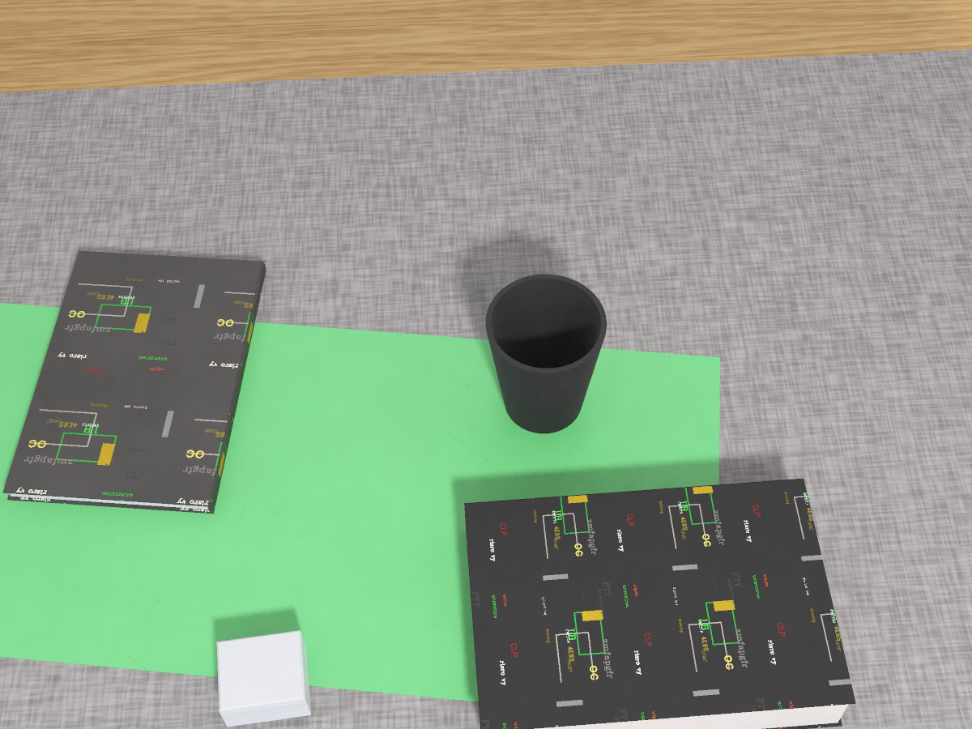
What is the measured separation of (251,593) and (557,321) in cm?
22.6

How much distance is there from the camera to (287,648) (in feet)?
2.255

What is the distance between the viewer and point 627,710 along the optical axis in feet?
2.161

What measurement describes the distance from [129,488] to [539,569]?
0.774 ft

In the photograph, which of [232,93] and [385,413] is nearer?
[385,413]

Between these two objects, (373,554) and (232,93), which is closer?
(373,554)

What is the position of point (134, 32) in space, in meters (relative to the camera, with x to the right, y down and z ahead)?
(-0.582, -0.550, 2.260)

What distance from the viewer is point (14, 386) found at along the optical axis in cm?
80.8

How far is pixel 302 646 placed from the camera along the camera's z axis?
0.693 metres

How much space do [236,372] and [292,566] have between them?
0.419 ft

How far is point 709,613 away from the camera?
686 mm

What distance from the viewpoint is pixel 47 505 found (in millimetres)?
764

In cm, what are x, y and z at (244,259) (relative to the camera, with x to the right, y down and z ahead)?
(-15.2, -6.6, 85.9)

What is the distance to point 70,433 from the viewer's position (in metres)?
0.778

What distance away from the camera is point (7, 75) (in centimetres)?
220.8

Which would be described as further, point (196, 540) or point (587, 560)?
point (196, 540)

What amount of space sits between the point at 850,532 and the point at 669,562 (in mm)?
115
